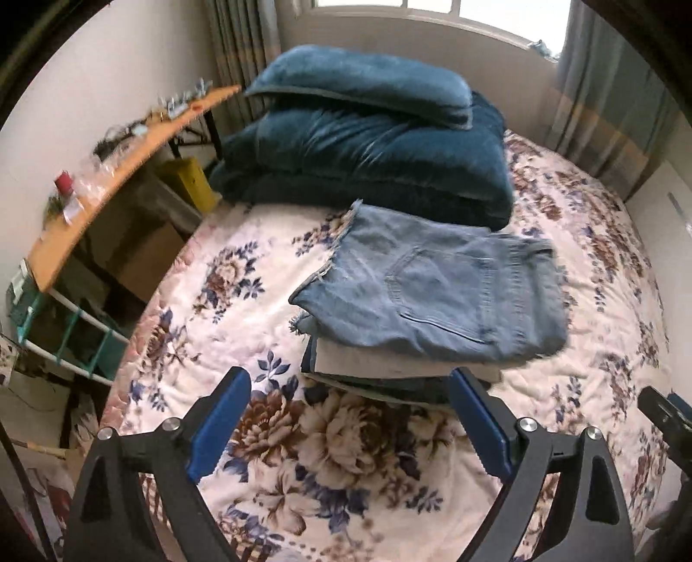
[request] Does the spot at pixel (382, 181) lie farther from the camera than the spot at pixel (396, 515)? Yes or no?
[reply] yes
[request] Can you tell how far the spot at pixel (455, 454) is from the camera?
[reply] 39.5 cm
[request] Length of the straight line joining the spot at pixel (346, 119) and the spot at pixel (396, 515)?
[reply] 89.8 cm
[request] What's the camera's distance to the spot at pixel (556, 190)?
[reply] 76.4 cm
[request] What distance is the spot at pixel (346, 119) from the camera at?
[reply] 60.2 cm
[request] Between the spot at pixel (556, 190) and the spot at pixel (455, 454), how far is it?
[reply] 102.2 cm
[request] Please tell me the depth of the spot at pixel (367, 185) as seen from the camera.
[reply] 62.3 cm
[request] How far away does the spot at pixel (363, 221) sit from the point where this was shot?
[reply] 35.4 cm
